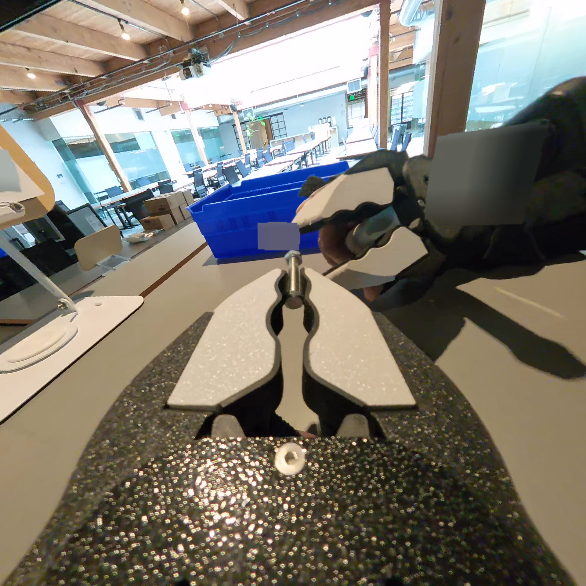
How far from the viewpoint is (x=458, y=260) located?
0.291 m

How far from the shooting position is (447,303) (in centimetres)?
25.7

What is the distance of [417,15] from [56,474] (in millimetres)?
6529

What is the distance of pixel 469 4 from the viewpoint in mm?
1129

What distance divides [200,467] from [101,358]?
1.040 ft

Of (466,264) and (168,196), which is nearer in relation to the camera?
(466,264)

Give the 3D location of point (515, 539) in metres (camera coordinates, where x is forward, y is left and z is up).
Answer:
(0.043, -0.039, -0.043)

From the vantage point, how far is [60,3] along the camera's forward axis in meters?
3.480

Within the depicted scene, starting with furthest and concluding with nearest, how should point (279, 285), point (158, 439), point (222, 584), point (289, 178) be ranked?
1. point (289, 178)
2. point (279, 285)
3. point (158, 439)
4. point (222, 584)

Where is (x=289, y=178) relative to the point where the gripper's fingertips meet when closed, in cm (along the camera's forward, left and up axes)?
(40.3, 0.8, 24.5)

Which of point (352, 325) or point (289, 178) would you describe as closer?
point (352, 325)

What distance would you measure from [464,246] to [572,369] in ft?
0.456

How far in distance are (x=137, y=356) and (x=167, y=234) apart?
2.343 meters

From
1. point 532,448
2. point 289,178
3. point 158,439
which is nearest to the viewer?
point 158,439

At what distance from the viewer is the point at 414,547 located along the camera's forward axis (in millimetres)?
40

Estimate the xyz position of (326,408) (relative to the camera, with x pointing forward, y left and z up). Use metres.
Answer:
(0.071, -0.010, -0.033)

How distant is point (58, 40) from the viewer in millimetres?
3797

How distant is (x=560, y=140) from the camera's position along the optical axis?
13.2cm

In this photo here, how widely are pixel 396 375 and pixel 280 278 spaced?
0.219 ft

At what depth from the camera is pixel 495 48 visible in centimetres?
319.6

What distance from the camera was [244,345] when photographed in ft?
0.267

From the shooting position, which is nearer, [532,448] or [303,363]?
[303,363]

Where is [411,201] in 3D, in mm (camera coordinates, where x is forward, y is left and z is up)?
(182, -88, 68)

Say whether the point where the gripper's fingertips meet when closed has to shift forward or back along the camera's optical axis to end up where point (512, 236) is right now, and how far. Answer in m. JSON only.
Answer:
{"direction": "forward", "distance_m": 0.120}

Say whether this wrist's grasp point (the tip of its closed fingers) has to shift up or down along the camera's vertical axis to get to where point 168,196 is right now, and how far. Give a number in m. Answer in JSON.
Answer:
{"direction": "up", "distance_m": 0.975}

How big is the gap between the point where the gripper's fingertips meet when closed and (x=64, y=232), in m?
3.848

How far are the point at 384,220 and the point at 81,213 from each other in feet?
9.181
